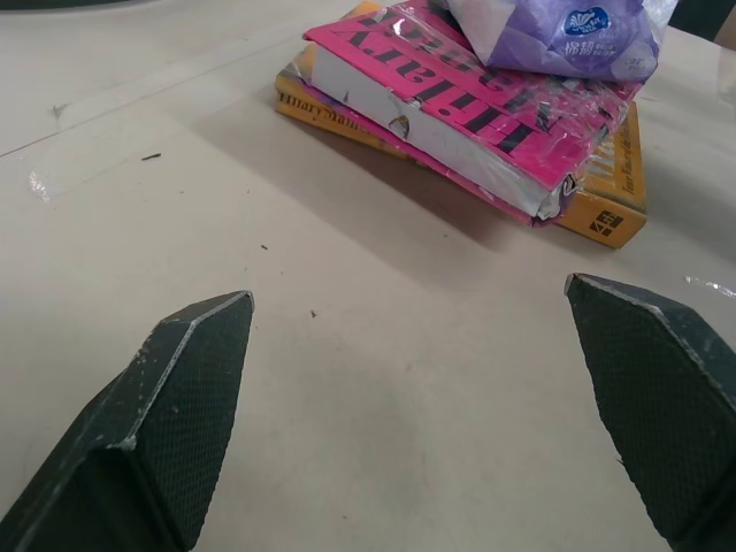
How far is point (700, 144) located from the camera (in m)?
0.396

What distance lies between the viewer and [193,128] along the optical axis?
0.251 metres

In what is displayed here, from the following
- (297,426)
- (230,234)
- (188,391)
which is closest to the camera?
(188,391)

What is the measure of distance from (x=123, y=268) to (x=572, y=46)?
26.3cm

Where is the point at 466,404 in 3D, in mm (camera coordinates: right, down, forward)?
(37, 48, 172)

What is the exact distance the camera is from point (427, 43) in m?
0.272

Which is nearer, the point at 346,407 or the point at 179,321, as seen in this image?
the point at 179,321

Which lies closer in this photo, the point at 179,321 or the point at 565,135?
the point at 179,321

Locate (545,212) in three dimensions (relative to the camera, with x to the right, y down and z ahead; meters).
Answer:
(0.082, -0.030, 0.211)

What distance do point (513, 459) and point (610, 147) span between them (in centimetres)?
22.9

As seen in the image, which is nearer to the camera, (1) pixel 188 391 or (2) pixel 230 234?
(1) pixel 188 391

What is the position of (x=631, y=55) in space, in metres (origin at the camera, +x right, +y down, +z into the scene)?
(0.160, -0.134, 0.274)

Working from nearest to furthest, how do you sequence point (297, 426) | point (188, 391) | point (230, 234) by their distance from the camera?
point (188, 391) < point (297, 426) < point (230, 234)

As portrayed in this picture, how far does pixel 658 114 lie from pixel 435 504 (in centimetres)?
43.0

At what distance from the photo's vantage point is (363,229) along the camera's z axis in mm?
228

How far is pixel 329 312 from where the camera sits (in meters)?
0.187

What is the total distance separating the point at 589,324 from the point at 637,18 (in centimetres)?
27.2

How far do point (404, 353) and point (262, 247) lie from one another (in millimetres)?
78

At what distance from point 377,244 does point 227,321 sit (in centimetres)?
14.4

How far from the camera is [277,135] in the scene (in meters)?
0.266

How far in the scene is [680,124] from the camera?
415mm

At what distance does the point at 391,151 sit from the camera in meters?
0.276

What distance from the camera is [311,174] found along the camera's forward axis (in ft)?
0.815
